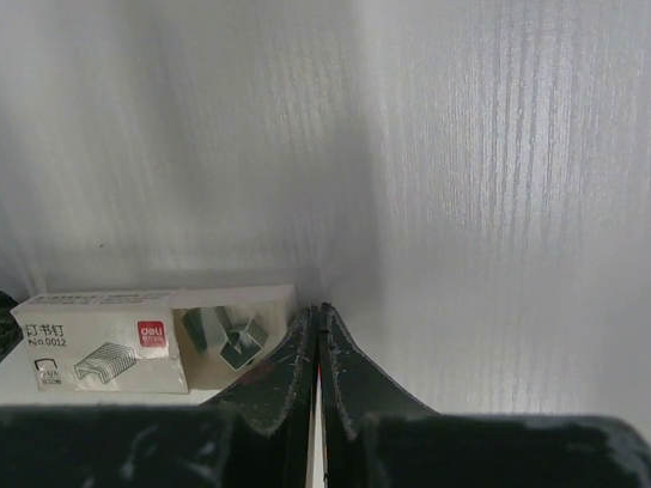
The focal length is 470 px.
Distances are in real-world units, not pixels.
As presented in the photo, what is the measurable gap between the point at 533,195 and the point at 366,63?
0.190ft

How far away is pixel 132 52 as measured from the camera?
0.130 metres

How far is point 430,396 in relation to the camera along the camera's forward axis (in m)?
0.156

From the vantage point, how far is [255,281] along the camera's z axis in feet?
0.490

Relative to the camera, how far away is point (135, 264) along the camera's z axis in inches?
6.02

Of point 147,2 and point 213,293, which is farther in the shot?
point 213,293

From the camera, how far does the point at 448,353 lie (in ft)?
0.491

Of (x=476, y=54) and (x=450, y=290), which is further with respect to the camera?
(x=450, y=290)

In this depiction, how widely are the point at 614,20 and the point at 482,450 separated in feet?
0.398

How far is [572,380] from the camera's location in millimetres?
148

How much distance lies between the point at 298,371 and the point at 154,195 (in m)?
0.080

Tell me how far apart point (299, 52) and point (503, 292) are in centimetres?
9.0

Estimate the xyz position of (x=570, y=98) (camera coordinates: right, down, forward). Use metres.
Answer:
(0.063, -0.037, 0.119)

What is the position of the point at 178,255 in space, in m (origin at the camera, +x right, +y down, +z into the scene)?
(-0.047, 0.004, 0.150)

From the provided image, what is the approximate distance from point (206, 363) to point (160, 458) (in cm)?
12.1

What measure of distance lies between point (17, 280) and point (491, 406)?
0.549ft

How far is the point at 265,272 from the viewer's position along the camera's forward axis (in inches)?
5.82

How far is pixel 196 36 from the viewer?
0.126 m

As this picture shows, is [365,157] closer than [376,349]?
Yes

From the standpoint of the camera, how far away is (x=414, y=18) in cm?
11.8

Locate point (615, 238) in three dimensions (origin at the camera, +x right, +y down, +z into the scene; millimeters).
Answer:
(82, -1, 130)
